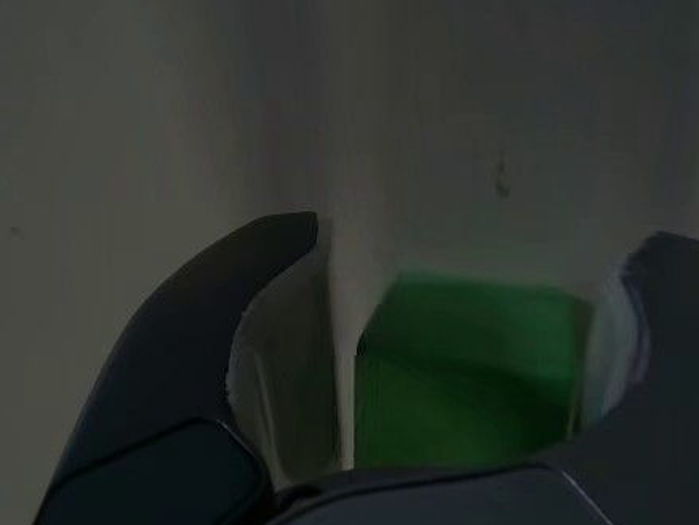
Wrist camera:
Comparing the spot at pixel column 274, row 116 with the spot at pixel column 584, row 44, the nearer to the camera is the spot at pixel column 584, row 44.
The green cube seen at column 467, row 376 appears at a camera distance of 4.2 inches.
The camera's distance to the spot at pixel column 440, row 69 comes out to 5.2 inches.
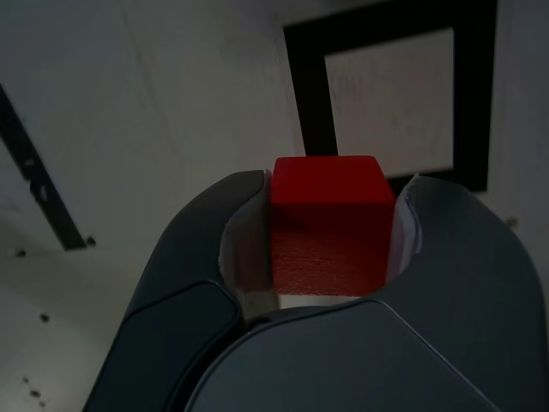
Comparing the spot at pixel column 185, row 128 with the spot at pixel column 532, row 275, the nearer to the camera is the spot at pixel column 532, row 275.
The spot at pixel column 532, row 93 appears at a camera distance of 6.4 inches.
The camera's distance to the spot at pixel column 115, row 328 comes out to 11.0 inches.
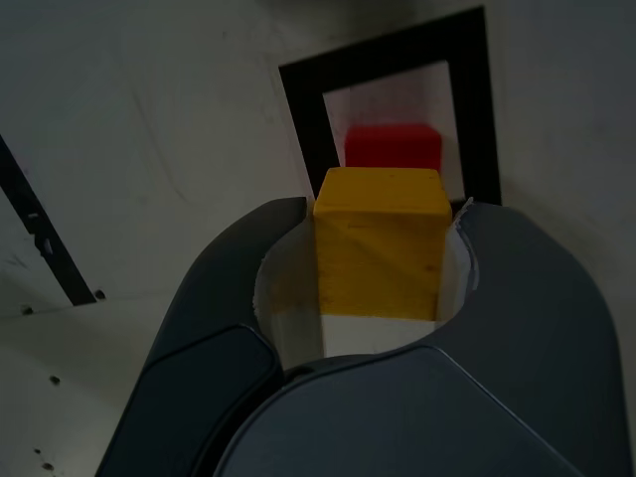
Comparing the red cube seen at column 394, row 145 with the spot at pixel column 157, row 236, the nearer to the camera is the red cube seen at column 394, row 145.
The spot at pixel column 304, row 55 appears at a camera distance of 7.4 inches.
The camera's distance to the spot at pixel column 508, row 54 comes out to 7.0 inches.
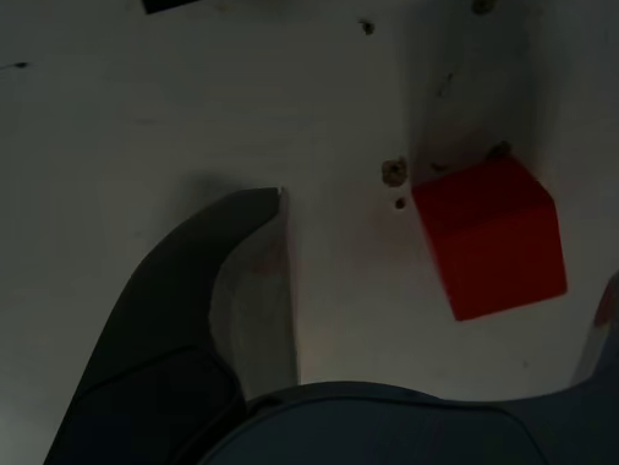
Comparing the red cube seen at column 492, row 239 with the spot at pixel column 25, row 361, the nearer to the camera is the red cube seen at column 492, row 239.
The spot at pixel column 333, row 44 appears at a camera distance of 6.5 inches.
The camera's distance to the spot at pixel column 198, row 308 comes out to 3.1 inches.
